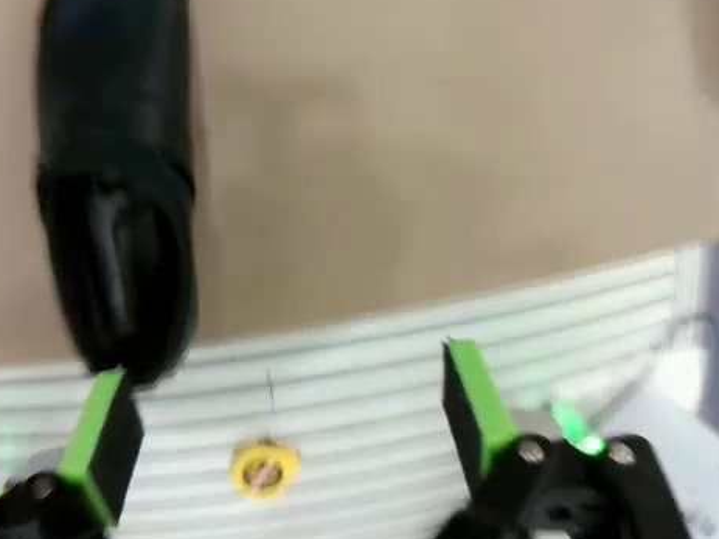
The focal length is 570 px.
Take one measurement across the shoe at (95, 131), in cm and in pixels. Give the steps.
Actual size ≈ 7.3 cm
Endpoints: (40, 132), (189, 130)
Size in the image = √((189 - 40)² + (132 - 130)²) = 149 px
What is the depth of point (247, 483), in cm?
49.7
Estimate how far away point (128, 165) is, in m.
0.237
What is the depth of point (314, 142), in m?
0.339
